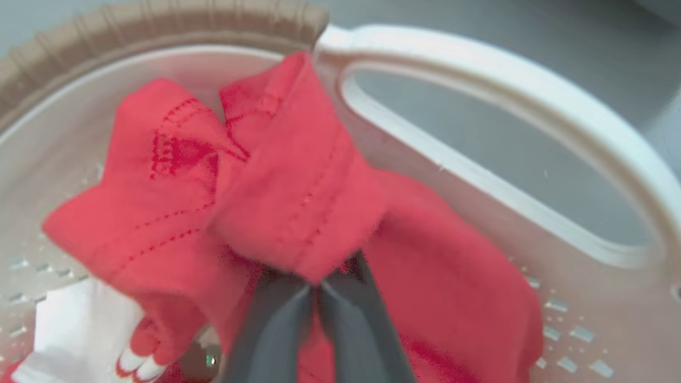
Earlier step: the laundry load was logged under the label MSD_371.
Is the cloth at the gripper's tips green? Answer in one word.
Red
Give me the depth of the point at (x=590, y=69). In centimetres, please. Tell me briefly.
Looks like 31.9 centimeters.
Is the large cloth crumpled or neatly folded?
Crumpled and bunched up
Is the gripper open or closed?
The gripper looks closed, with its fingertips together at the fabric.
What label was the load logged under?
The load was logged under the label MSD_371.
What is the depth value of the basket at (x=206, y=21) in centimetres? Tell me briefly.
Somewhere near 10.8 centimeters.
